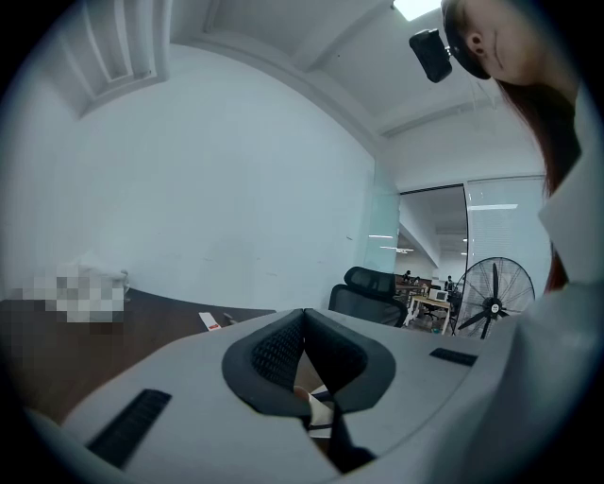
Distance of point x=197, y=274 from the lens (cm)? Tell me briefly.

69.0 centimetres, roughly.

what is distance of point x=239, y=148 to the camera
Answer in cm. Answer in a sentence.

The depth is 79.4 centimetres.

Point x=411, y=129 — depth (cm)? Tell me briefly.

203.1 centimetres or so.

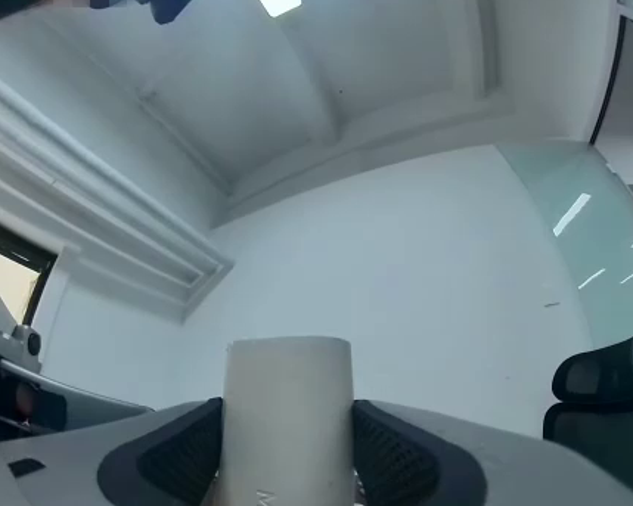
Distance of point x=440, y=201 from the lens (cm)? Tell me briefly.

139.7 centimetres, roughly.

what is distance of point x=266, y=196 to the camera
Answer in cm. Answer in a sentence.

The depth is 245.9 centimetres.

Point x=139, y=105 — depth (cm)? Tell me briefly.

177.9 centimetres or so.

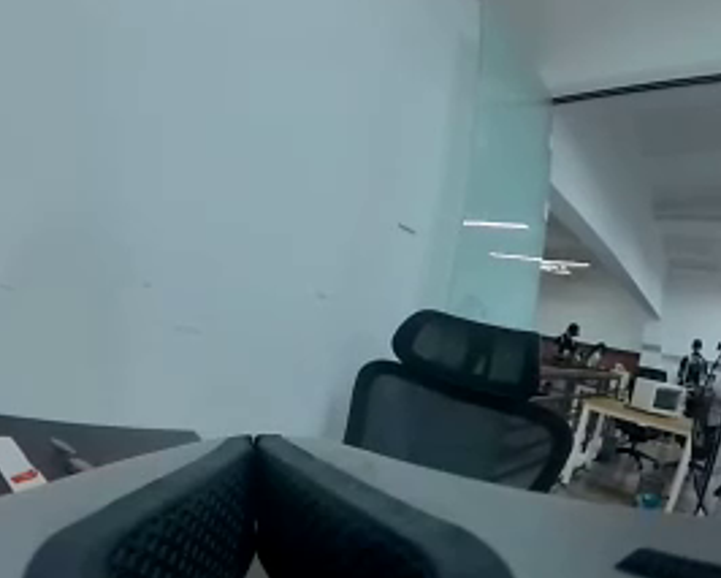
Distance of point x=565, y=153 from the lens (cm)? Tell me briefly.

307.8 centimetres, roughly.

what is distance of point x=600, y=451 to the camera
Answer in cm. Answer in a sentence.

The depth is 489.1 centimetres.

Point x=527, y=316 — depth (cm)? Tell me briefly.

216.4 centimetres or so.

